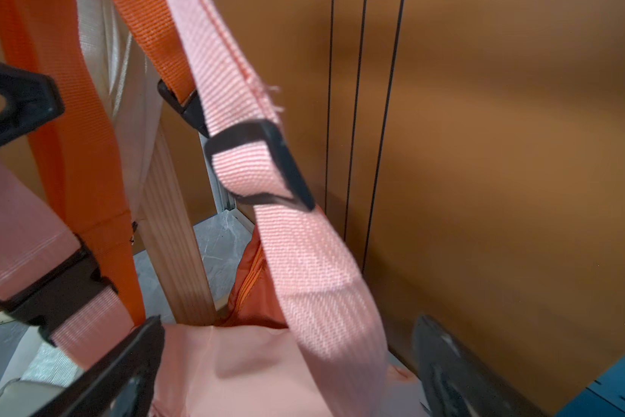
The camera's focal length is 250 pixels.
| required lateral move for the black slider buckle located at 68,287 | left |
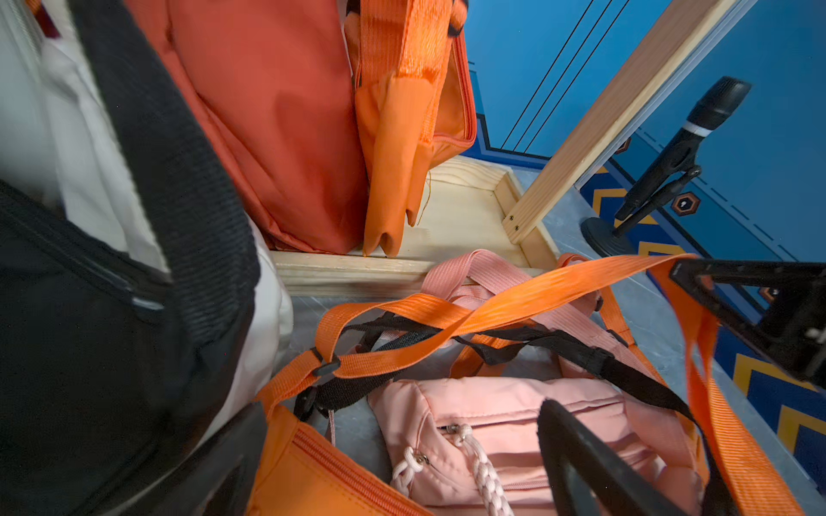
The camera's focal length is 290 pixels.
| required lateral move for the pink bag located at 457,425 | right |
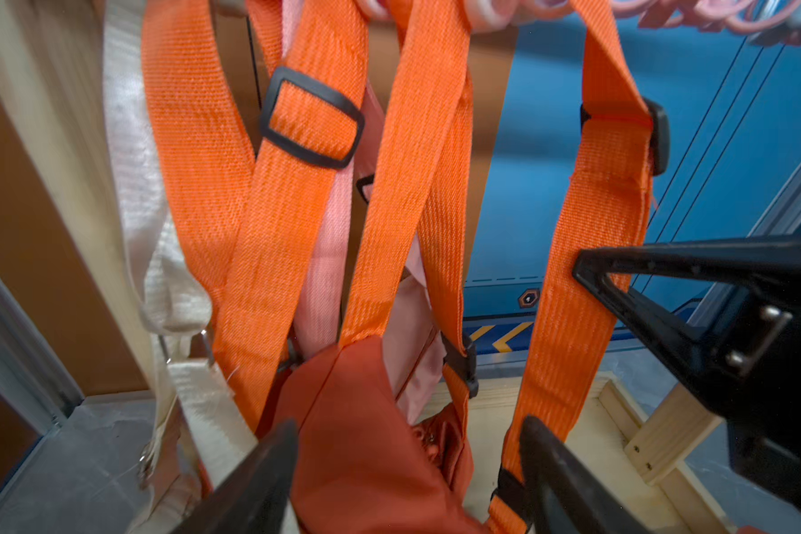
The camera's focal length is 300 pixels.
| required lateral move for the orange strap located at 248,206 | left |
